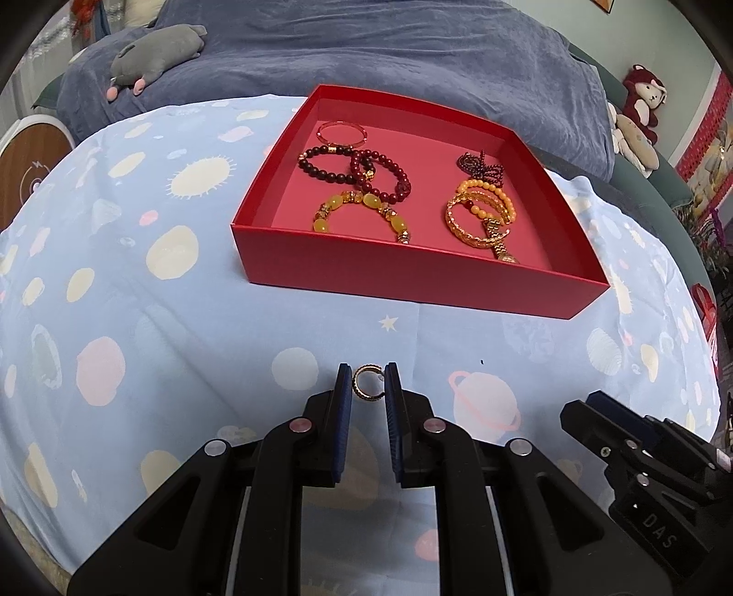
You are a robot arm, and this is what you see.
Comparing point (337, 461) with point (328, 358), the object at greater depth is point (328, 358).
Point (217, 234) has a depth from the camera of 174 millimetres.
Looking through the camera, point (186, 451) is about 103 millimetres away.
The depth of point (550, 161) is 371 millimetres.
